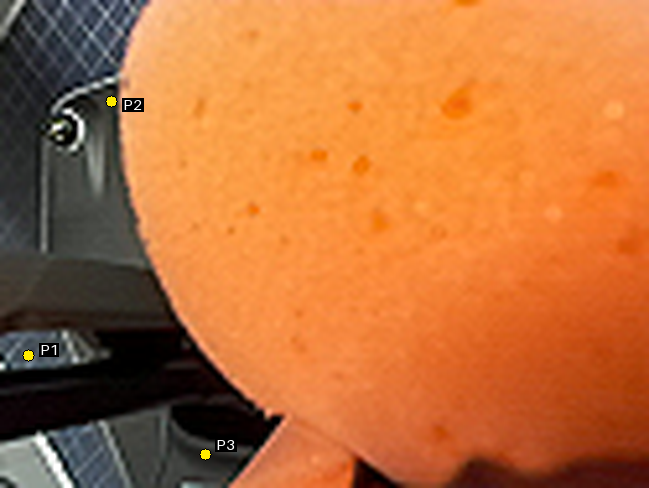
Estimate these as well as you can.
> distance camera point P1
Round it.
Point P1 appears at a camera distance of 0.94 metres.
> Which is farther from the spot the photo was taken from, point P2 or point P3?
When point P2 and point P3 are compared by camera distance, the farther is point P2.
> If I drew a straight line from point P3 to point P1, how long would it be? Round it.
Point P3 and point P1 sit about 0.68 metres from each other.
